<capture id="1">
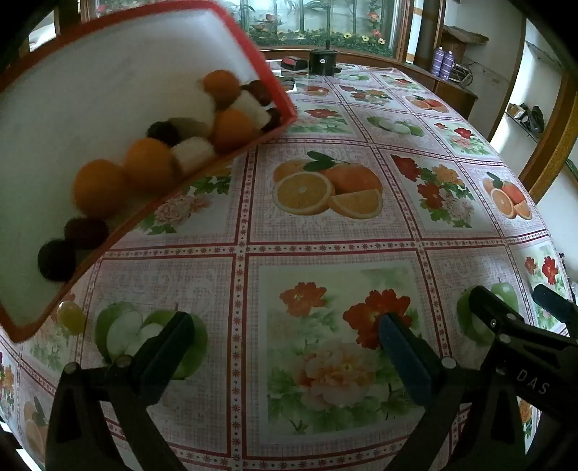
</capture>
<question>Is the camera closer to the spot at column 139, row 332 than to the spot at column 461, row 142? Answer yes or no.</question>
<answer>Yes</answer>
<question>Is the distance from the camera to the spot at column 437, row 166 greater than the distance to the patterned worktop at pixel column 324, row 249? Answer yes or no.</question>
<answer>Yes</answer>
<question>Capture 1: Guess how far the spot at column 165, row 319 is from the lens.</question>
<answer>11.0 centimetres</answer>
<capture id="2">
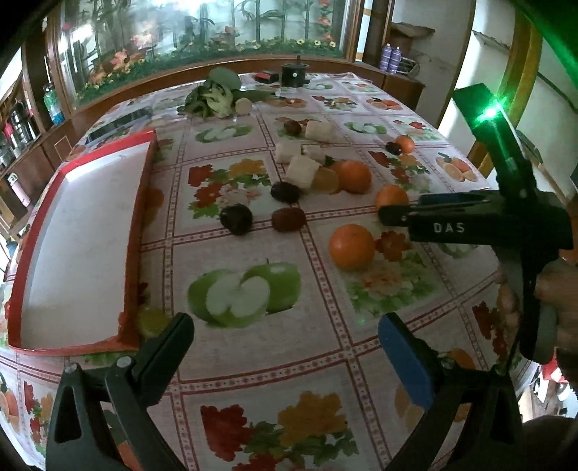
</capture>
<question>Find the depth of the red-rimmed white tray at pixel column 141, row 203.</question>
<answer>18.0 centimetres</answer>
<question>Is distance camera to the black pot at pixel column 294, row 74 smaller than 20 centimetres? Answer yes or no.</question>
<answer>No</answer>
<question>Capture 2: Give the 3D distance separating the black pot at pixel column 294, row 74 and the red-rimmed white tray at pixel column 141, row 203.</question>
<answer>47.0 centimetres</answer>
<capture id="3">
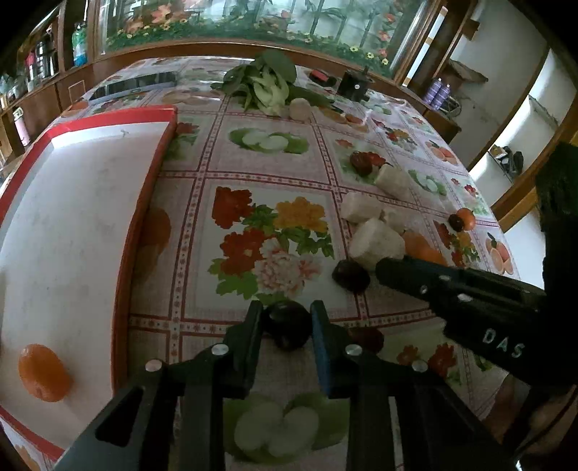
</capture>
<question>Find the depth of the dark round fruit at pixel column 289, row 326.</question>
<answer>10.7 centimetres</answer>
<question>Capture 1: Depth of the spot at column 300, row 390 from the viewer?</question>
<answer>9.2 centimetres</answer>
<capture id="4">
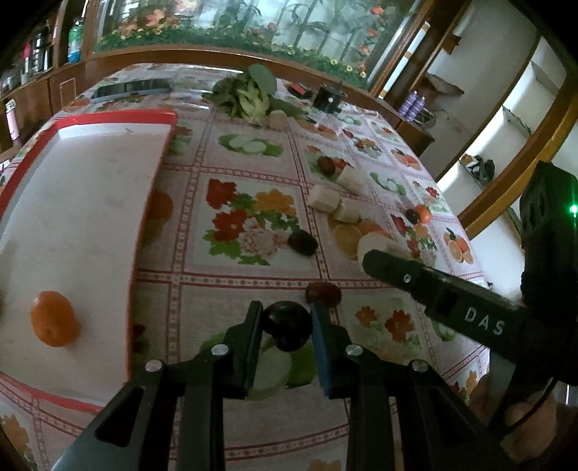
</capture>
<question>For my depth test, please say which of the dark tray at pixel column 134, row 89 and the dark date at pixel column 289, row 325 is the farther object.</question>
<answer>The dark tray</answer>
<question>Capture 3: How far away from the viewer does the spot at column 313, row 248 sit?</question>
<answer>15.9 centimetres</answer>
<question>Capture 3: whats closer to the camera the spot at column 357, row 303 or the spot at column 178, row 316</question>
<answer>The spot at column 178, row 316</answer>
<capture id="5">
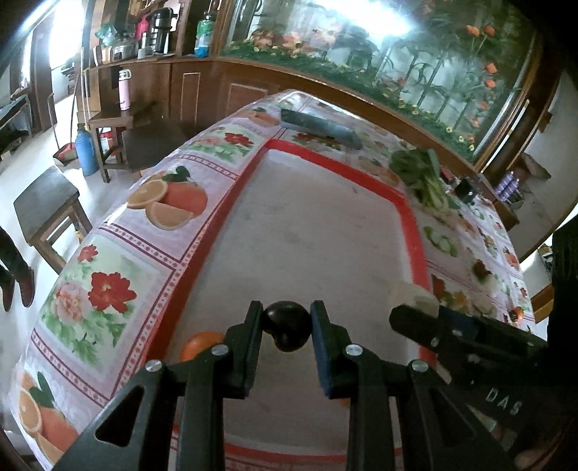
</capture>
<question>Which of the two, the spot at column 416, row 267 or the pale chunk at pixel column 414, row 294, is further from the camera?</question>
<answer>The spot at column 416, row 267</answer>
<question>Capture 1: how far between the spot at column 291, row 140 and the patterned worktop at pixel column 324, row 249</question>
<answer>12.6 centimetres</answer>
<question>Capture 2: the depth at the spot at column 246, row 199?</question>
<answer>21.2 centimetres</answer>
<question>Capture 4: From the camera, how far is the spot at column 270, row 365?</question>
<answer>13.4 centimetres</answer>
